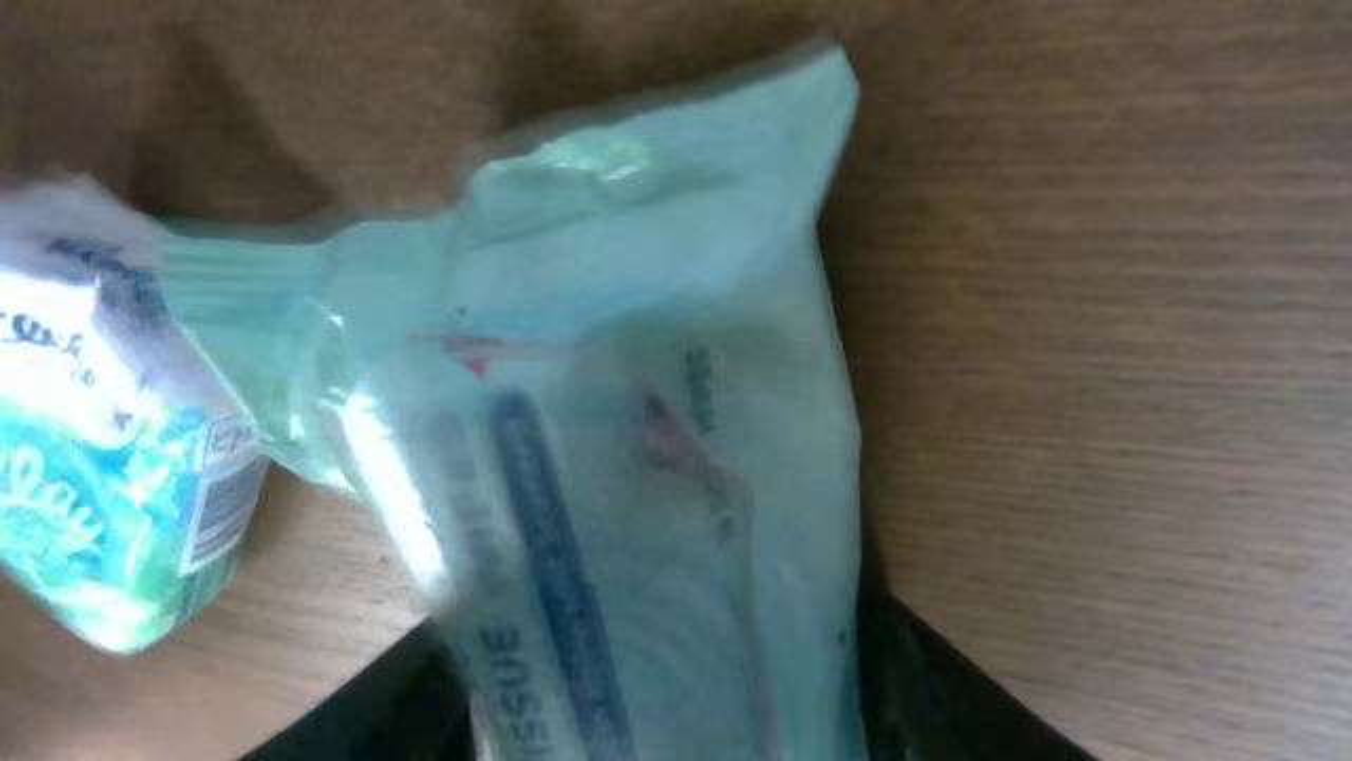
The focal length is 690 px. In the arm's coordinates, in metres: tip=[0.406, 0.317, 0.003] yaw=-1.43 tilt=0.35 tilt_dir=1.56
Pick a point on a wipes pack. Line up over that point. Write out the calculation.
Wipes pack: at (134, 463)
Where the gripper would land: (696, 576)
Gap right in the picture ~ -0.088 m
Gap up in the picture ~ 0.014 m
Picture right, in the arm's axes = (cos(yaw), sin(yaw)) = (cos(-1.43), sin(-1.43)) = (0.140, -0.990)
Picture up, in the arm's axes = (-sin(yaw), cos(yaw)) = (0.990, 0.140)
Move = gap right * picture right + gap up * picture up = -0.088 * (0.140, -0.990) + 0.014 * (0.990, 0.140) = (0.002, 0.089) m
New position = tip + move = (0.406, 0.317) + (0.002, 0.089) = (0.408, 0.406) m
Length of the move = sqrt(0.002**2 + 0.089**2) = 0.089 m
Already lined up (within 0.02 m)? 0.089 >= 0.02, so no
